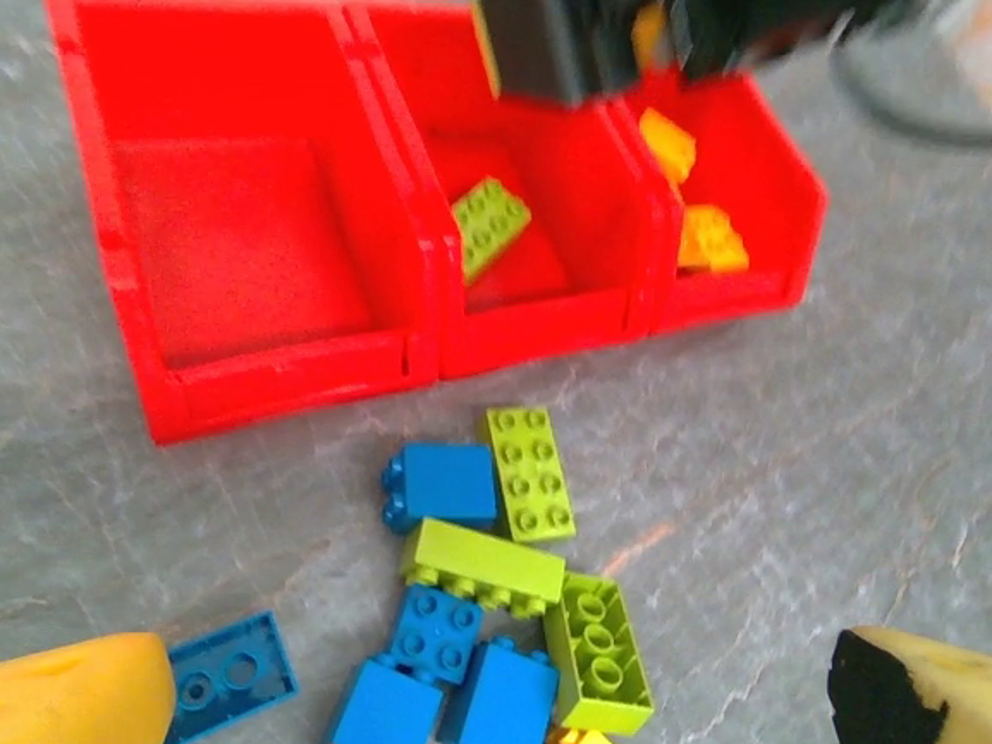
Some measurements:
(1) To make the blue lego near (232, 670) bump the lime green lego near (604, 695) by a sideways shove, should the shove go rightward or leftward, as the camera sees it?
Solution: Rightward
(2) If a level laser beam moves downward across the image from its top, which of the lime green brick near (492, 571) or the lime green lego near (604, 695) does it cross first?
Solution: The lime green brick
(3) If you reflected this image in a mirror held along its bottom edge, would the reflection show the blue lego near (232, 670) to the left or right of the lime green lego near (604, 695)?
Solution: Left
